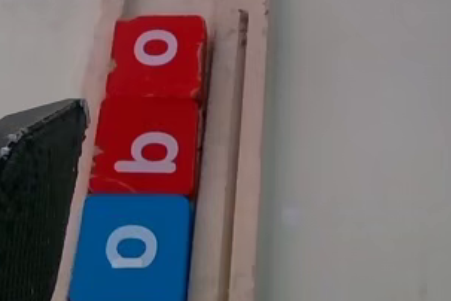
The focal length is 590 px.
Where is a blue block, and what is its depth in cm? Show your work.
Position in the image: (133, 257)
Edges: (78, 248), (189, 252)
Apparent size = √((189 - 78)² + (252 - 248)²) = 111 px
Actual size ≈ 3.1 cm
Depth = focal length · actual size / apparent size = 590 · 3.1 / 111 = 16.5 cm
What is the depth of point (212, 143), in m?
0.184
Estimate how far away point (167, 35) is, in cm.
19.5
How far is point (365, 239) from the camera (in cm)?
17.2
